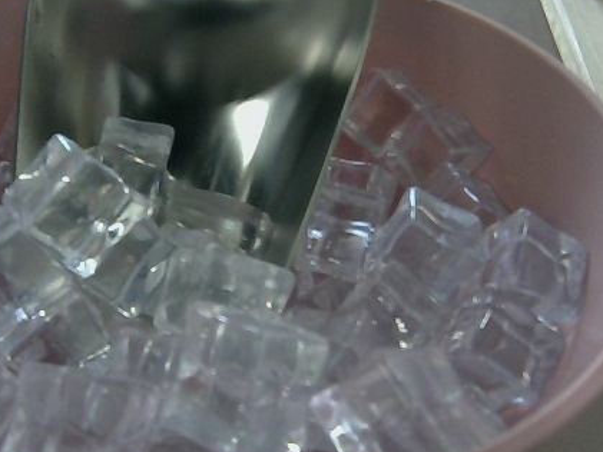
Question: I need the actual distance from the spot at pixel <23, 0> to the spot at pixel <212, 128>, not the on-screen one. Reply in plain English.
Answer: Measured point to point, the spot at pixel <23, 0> and the spot at pixel <212, 128> are 8.3 centimeters apart.

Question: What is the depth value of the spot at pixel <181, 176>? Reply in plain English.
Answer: The estimated depth of the spot at pixel <181, 176> from the camera is 18.9 centimeters.

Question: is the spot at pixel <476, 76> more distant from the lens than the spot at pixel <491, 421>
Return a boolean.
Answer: True

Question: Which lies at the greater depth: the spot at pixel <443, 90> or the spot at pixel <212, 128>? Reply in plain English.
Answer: Between the spot at pixel <443, 90> and the spot at pixel <212, 128>, the one lying at greater depth is the spot at pixel <443, 90>.

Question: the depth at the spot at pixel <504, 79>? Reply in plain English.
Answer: Seen from the camera, the spot at pixel <504, 79> lies at a depth of 20.9 centimeters.

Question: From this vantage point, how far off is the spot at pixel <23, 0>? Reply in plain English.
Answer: The range from the camera to the spot at pixel <23, 0> is 21.0 centimeters.

